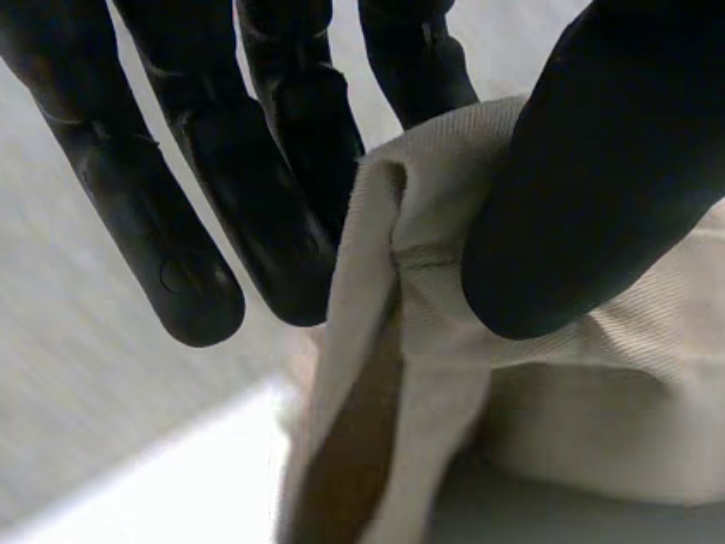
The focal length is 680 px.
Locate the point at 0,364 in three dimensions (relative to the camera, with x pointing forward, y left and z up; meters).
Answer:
(0.546, 0.292, -0.075)

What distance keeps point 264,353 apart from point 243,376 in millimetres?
29

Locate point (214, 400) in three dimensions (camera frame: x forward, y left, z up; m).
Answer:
(0.629, 0.139, -0.121)

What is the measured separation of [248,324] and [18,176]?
23.0 cm

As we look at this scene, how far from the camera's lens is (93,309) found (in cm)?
58.2

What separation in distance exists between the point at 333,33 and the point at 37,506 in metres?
0.516

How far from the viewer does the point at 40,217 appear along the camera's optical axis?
1.853ft

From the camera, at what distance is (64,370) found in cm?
56.8

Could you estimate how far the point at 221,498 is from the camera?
513 millimetres

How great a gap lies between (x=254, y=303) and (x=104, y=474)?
202mm

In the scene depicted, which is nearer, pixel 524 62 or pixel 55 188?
pixel 55 188

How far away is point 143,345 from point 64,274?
88 millimetres

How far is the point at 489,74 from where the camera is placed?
0.793 m

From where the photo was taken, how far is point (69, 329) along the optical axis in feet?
1.877

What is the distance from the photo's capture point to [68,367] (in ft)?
1.870

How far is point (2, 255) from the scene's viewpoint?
1.804 feet

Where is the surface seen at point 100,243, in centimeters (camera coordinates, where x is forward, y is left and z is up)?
(58.6, 22.3, 2.3)

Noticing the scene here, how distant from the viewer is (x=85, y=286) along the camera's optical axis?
57.9 centimetres

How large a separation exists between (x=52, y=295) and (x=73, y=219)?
0.215 feet
